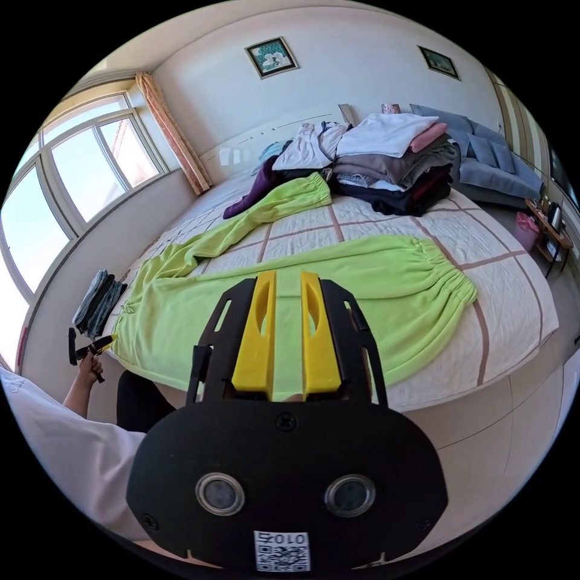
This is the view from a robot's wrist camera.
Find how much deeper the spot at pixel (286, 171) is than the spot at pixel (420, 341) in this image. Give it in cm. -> About 35.4 cm
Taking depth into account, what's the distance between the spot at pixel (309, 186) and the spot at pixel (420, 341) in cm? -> About 53.2 cm
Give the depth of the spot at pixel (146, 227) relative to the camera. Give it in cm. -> About 117.8 cm
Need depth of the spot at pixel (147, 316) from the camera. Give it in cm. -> About 38.1 cm
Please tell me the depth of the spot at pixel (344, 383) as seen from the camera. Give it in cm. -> About 6.2 cm
